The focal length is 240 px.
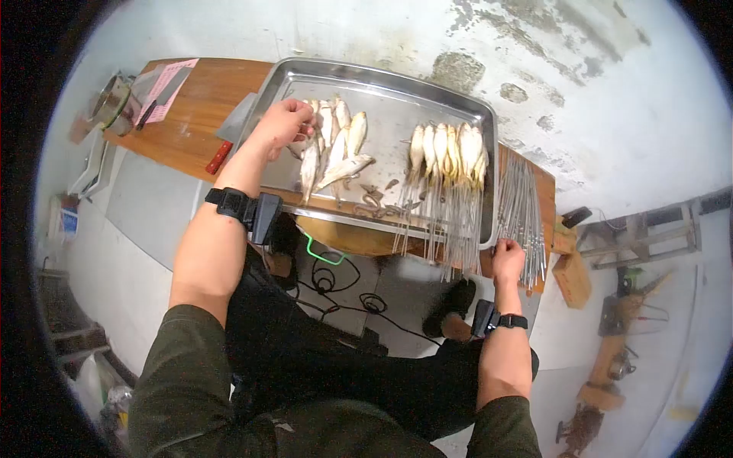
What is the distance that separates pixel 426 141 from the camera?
1.617 ft

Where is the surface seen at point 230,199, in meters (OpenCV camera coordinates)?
(-0.209, -0.040, 0.248)

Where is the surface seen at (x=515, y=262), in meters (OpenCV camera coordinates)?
(0.259, 0.068, 0.442)

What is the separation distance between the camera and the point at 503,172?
2.137ft

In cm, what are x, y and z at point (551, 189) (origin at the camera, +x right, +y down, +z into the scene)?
(57.4, -14.8, 69.6)

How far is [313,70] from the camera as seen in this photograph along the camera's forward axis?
0.557 m

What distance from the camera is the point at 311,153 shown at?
456 millimetres

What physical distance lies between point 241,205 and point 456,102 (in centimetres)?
57.1

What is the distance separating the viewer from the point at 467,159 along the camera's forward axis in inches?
18.55

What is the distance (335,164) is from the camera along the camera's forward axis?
0.471 meters

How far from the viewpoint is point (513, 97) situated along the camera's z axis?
1.568 feet

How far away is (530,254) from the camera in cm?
62.6

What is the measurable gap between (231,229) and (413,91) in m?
0.536

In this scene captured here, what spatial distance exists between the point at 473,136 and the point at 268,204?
444 mm

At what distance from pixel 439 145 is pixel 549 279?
95.6 cm

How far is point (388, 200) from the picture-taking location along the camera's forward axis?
493 mm
